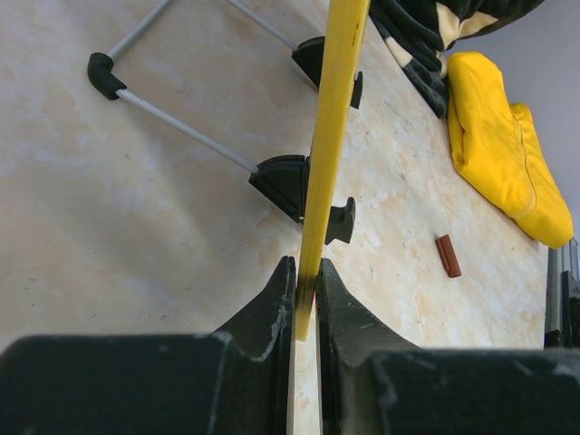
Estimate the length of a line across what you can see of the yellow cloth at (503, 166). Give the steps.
Physical span ≈ 30.1 cm
Opposite edges: (458, 52), (531, 237)
Span in the image = √((531 − 458)² + (237 − 52)²) = 199 px
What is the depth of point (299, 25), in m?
0.38
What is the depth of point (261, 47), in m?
0.31
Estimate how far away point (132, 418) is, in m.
0.04
